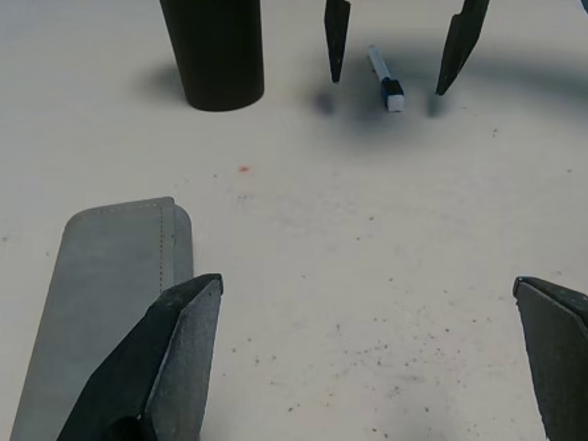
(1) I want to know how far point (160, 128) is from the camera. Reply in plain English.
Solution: The image puts point (160, 128) at a depth of 0.367 m.
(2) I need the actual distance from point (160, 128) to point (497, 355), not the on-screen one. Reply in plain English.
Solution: The real-world distance between point (160, 128) and point (497, 355) is approximately 0.270 m.
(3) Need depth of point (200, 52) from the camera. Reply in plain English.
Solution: Point (200, 52) sits 0.355 m from the camera.
